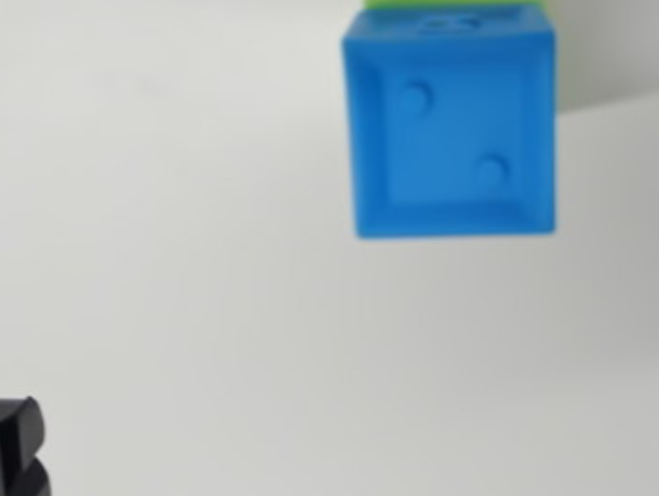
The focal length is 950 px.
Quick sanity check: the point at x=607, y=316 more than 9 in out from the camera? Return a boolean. true
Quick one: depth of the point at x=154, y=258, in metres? 0.377 m from the camera.
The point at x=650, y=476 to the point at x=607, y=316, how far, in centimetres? Best guess: 7.3 cm.
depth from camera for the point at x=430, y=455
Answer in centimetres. 39.3 cm or so.
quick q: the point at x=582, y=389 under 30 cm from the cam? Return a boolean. false
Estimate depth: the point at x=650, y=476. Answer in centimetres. The depth is 38.4 cm.
